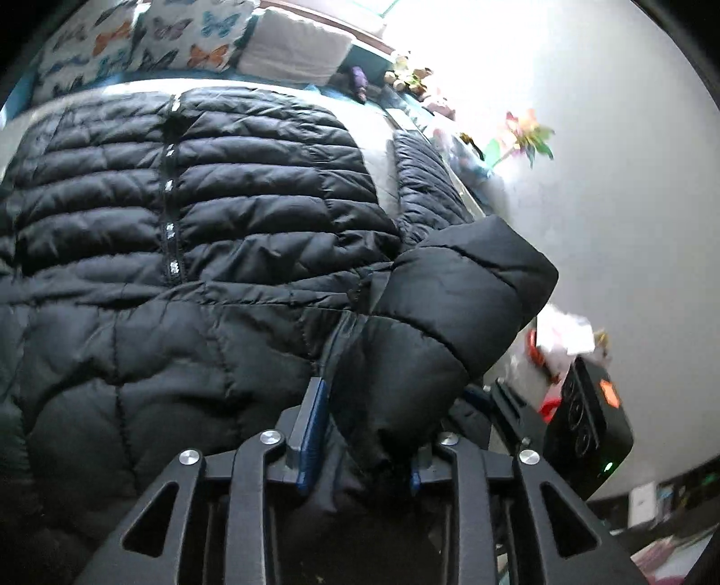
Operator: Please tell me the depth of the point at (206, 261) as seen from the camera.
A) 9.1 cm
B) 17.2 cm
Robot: B) 17.2 cm
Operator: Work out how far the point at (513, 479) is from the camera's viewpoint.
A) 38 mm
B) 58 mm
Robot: B) 58 mm
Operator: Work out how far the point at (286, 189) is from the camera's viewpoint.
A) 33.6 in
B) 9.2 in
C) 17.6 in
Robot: B) 9.2 in
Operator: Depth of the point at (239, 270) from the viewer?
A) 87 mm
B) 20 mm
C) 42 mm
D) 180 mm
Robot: D) 180 mm
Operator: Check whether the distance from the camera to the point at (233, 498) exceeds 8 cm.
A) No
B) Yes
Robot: A) No
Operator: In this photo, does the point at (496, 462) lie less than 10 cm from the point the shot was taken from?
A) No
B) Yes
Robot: B) Yes
